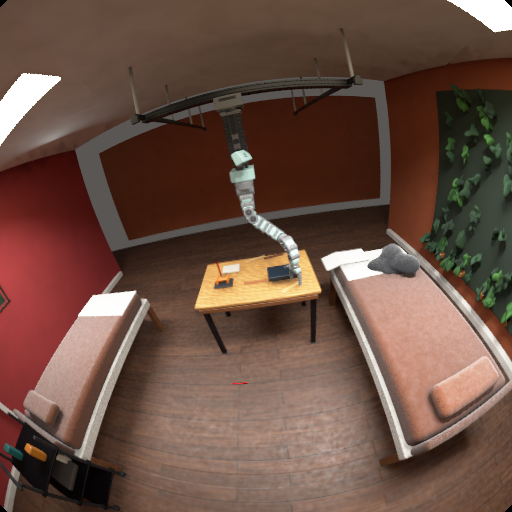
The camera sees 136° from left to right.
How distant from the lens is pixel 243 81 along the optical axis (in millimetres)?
2453

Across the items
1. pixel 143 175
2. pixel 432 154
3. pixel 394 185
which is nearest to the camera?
pixel 432 154

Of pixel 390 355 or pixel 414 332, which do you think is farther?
pixel 414 332

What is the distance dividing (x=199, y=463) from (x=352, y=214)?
538.4 cm

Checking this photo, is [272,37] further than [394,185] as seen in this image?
No

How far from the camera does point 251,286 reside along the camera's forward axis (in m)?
1.917

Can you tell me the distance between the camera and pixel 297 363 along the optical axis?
1.952m

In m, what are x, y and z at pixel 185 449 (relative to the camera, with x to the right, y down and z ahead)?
(-0.617, 1.693, 1.270)

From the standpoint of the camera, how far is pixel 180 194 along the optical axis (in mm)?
5507

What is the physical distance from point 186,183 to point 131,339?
177.25 inches

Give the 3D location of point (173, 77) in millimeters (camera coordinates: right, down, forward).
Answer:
(-916, -1982, 1685)

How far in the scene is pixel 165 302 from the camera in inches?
124.59

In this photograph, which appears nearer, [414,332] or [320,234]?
[414,332]

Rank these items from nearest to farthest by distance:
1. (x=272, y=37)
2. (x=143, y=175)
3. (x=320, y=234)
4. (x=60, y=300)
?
(x=272, y=37) < (x=60, y=300) < (x=320, y=234) < (x=143, y=175)

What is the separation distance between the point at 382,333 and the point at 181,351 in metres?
2.142

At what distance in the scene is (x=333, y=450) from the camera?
3.683ft

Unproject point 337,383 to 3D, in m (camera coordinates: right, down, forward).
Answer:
(0.757, 1.184, 1.658)

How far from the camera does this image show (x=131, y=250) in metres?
5.394

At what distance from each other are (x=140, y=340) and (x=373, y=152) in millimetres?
6740

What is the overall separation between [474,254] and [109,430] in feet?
14.676

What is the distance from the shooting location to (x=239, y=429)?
1434 millimetres

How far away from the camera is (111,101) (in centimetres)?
164.5

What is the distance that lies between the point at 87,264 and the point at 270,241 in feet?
12.134
